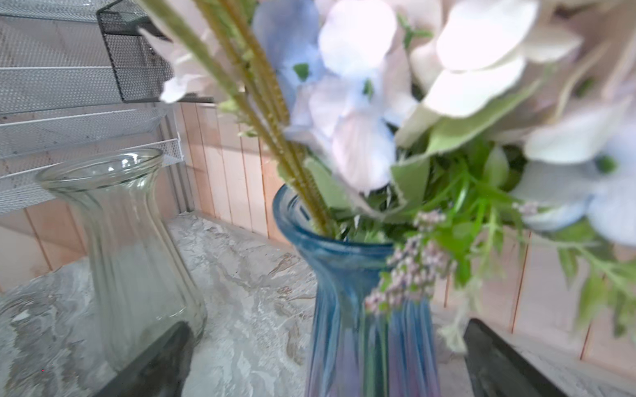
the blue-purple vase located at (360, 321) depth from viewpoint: 13.4 centimetres
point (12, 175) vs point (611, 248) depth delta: 37.7 centimetres
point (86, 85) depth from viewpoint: 50.0 centimetres
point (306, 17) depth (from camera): 7.3 centimetres
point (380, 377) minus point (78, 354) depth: -21.7 centimetres
